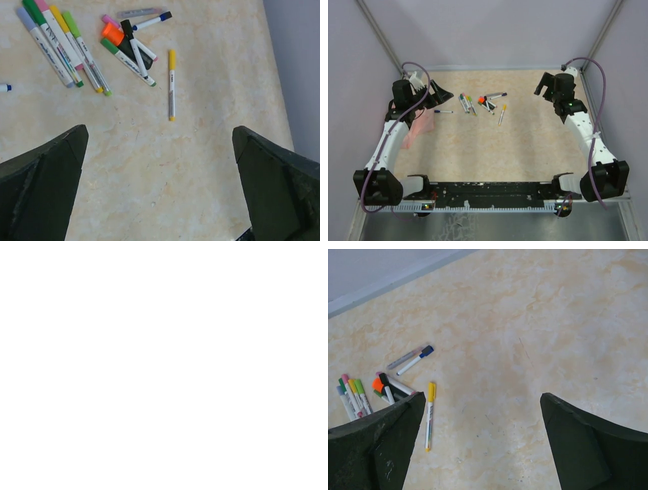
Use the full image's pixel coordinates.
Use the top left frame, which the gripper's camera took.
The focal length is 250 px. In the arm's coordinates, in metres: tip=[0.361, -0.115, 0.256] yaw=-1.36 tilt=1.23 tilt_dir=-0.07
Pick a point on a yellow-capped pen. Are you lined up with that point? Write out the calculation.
Yellow-capped pen: at (171, 84)
Spot straight below the gripper: (52, 152)
Error right in the image ≈ 0.206 m
Error up in the image ≈ 0.136 m
Image right, in the arm's axes = (cos(yaw), sin(yaw)) = (cos(-1.36), sin(-1.36)) = (0.209, -0.978)
Image up, in the arm's axes = (-sin(yaw), cos(yaw)) = (0.978, 0.209)
Move = error right * image right + error up * image up = 0.206 * (0.209, -0.978) + 0.136 * (0.978, 0.209) = (0.176, -0.173) m
Goal = tip + move = (0.361, -0.115) + (0.176, -0.173) = (0.537, -0.288) m
Distance to move = sqrt(0.176^2 + (-0.173)^2) = 0.247 m
Lined up (within 0.02 m)? 0.247 >= 0.02, so no
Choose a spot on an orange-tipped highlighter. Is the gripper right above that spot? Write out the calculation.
Orange-tipped highlighter: at (115, 34)
Spot straight below the gripper: (52, 152)
Error right in the image ≈ 0.073 m
Error up in the image ≈ 0.191 m
Image right, in the arm's axes = (cos(yaw), sin(yaw)) = (cos(-1.36), sin(-1.36)) = (0.209, -0.978)
Image up, in the arm's axes = (-sin(yaw), cos(yaw)) = (0.978, 0.209)
Move = error right * image right + error up * image up = 0.073 * (0.209, -0.978) + 0.191 * (0.978, 0.209) = (0.202, -0.031) m
Goal = tip + move = (0.361, -0.115) + (0.202, -0.031) = (0.563, -0.146) m
Distance to move = sqrt(0.202^2 + (-0.031)^2) = 0.204 m
Lined up (within 0.02 m)? 0.204 >= 0.02, so no
